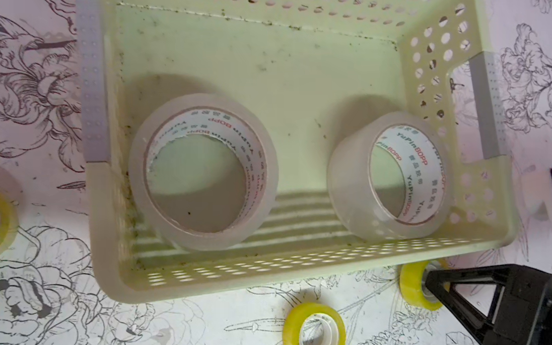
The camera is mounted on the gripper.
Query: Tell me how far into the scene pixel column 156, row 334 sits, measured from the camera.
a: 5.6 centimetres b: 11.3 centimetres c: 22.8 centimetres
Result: c: 22.8 centimetres
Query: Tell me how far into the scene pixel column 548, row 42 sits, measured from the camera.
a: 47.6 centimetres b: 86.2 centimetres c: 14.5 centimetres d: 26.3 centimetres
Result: a: 47.6 centimetres
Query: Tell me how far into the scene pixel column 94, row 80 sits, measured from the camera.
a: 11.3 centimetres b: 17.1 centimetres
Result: b: 17.1 centimetres
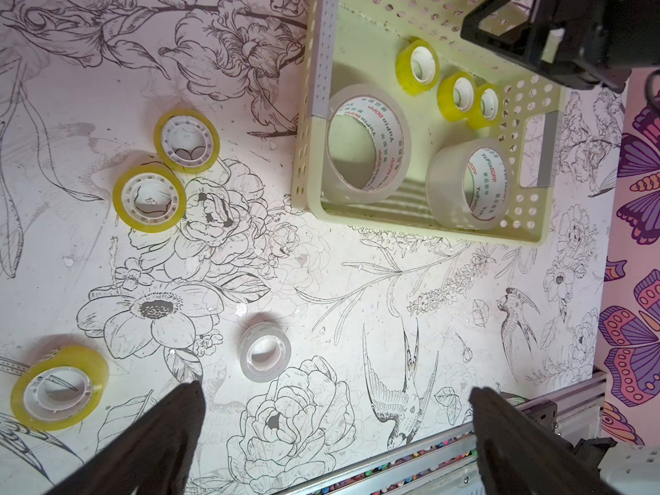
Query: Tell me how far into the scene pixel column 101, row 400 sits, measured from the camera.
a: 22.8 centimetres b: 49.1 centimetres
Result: a: 22.8 centimetres
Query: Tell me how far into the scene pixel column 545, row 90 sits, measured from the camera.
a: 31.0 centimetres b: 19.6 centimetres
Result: a: 31.0 centimetres
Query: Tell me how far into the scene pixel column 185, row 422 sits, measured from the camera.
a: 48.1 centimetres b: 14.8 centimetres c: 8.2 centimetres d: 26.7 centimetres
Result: c: 8.2 centimetres
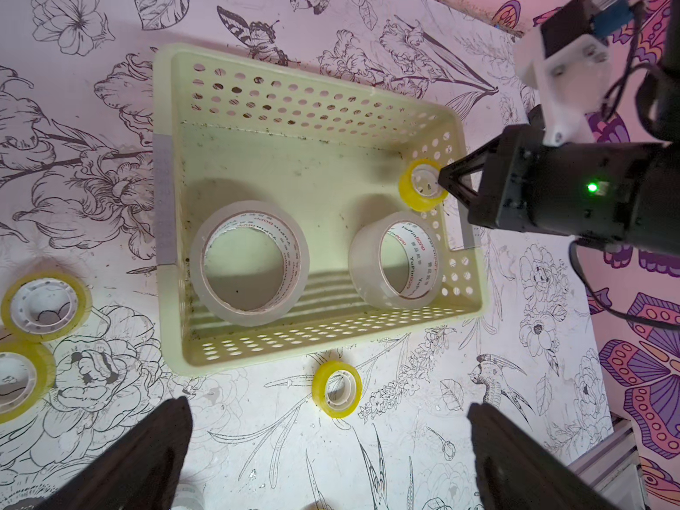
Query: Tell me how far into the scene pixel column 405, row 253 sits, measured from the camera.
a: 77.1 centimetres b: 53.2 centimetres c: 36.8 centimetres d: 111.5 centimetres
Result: c: 36.8 centimetres
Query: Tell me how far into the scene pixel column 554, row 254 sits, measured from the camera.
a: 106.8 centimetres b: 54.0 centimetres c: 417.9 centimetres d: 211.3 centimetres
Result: b: 54.0 centimetres
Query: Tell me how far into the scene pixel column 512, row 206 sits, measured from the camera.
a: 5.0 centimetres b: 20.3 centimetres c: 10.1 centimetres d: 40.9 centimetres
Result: b: 20.3 centimetres
